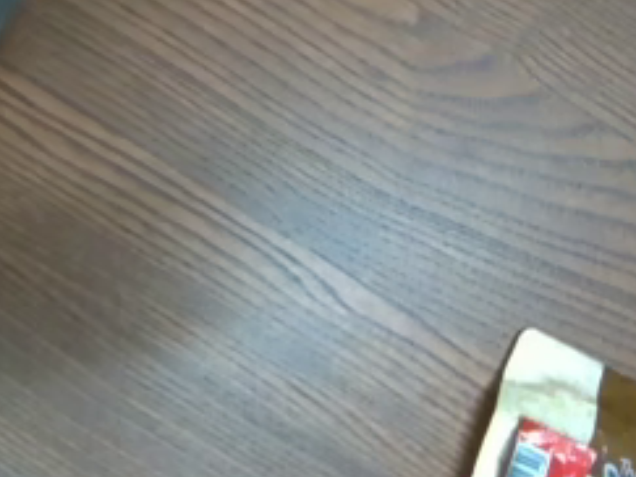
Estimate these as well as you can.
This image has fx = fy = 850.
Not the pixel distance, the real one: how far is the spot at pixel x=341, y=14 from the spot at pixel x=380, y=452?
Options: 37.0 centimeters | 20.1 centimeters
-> 20.1 centimeters
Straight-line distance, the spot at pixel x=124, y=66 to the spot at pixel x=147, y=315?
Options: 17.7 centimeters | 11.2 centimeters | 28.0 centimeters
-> 11.2 centimeters
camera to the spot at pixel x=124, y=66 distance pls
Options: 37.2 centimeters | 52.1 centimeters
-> 37.2 centimeters
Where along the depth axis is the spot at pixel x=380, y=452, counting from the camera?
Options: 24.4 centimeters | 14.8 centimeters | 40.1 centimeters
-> 40.1 centimeters
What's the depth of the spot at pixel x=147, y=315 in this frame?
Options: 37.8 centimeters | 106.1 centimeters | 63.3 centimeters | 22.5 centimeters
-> 37.8 centimeters
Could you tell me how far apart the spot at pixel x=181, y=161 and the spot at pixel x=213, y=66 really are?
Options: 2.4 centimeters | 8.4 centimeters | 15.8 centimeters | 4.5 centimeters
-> 4.5 centimeters
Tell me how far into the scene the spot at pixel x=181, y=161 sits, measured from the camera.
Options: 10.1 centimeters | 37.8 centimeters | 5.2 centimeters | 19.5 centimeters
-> 37.8 centimeters
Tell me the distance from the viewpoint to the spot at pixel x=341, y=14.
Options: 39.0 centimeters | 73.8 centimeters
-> 39.0 centimeters
